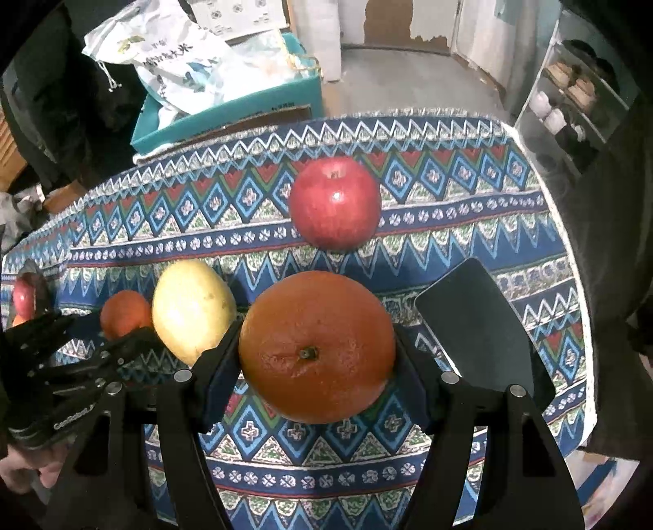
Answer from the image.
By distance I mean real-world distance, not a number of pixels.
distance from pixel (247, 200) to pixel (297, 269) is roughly 87 mm
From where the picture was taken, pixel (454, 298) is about 175 mm away.
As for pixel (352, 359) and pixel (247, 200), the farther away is pixel (247, 200).
